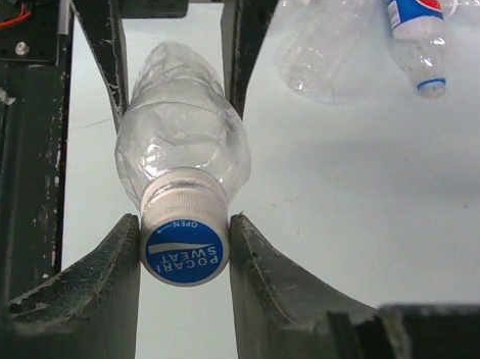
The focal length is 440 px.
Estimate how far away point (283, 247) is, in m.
0.46
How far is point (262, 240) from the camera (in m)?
0.11
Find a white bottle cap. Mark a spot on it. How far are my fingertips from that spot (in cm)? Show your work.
Where the fingertips would meet: pixel (185, 222), depth ≈ 14.9 cm
White bottle cap: pixel (185, 204), depth ≈ 13.8 cm
Forward = object depth - fingertip depth = 13.8 - 14.9 = -1.1 cm
Right of the fingertips ≈ 0.0 cm
Down from the fingertips ≈ -0.7 cm
Straight-line distance = sqrt(forward^2 + right^2 + down^2) = sqrt((-1.1)^2 + 0.0^2 + (-0.7)^2) = 1.3 cm
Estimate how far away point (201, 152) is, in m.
0.17
